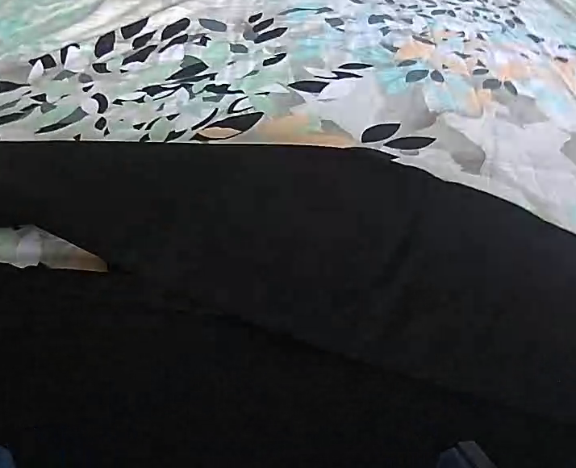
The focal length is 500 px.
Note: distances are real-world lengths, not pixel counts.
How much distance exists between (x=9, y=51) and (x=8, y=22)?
5.08 inches

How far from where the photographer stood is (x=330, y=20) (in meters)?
0.526

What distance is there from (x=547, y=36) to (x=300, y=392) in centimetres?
56.7

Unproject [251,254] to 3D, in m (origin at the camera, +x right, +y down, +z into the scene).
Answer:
(-0.020, 0.011, 0.268)

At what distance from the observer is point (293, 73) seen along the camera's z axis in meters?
0.442

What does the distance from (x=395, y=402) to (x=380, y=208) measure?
4.74 inches

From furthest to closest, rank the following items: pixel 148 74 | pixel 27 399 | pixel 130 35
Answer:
pixel 130 35
pixel 148 74
pixel 27 399

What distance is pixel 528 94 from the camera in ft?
1.418

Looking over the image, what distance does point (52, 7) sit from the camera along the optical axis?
638 millimetres

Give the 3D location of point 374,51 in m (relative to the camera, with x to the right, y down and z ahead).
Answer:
(0.090, -0.185, 0.475)

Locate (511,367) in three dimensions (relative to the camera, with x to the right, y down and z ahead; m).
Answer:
(0.110, 0.060, 0.218)

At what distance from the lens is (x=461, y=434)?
19.4 centimetres

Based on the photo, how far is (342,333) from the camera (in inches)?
9.20

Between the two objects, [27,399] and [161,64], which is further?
[161,64]

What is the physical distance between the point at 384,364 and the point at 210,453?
8.8 cm

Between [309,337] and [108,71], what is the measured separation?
14.91 inches

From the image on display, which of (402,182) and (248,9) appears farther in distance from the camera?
(248,9)

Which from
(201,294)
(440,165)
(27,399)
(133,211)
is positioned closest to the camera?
(27,399)

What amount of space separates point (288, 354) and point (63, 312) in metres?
0.120

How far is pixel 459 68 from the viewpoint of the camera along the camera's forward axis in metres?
0.457

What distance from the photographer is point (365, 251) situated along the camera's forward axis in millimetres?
268

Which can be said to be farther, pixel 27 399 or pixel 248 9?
pixel 248 9

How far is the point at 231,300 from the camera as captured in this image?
9.83 inches
